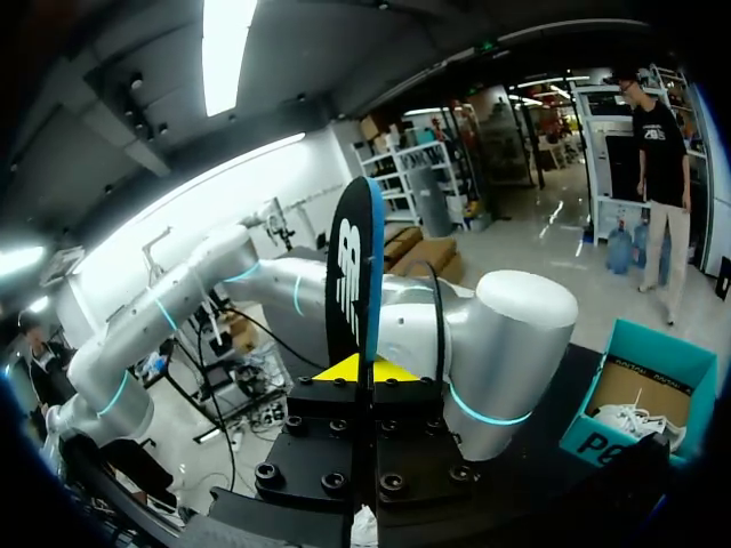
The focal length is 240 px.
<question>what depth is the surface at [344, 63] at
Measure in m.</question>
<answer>About 3.20 meters</answer>
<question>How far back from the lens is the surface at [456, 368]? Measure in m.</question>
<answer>About 0.19 meters</answer>
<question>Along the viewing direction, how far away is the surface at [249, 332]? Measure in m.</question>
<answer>About 2.54 meters</answer>
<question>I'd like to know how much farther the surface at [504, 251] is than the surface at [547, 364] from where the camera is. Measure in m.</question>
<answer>About 2.44 meters</answer>
